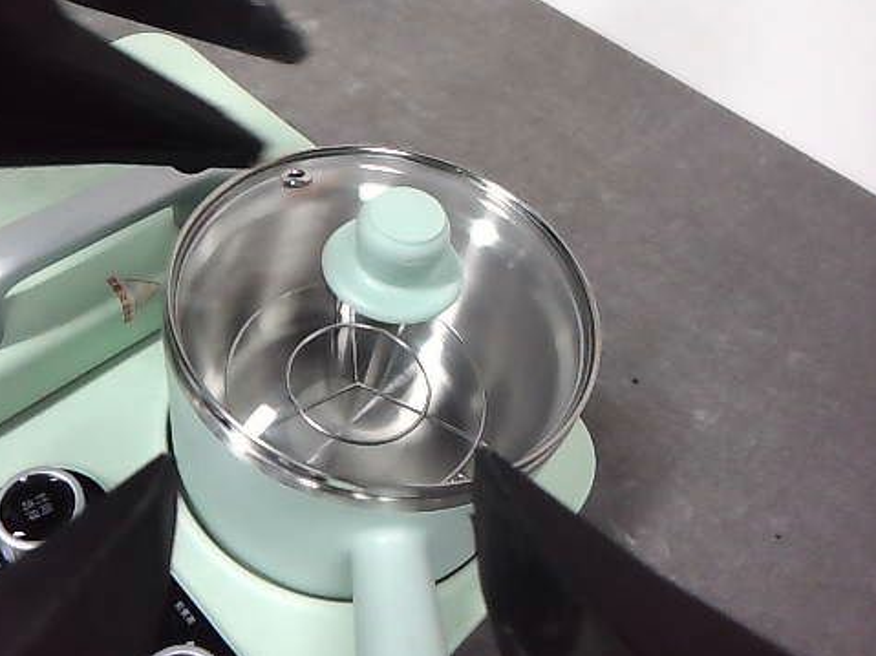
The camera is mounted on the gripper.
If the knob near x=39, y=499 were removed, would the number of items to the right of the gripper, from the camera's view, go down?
no
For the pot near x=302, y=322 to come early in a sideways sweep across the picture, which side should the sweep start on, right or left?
left
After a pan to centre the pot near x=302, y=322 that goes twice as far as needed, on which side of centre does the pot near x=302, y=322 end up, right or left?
right
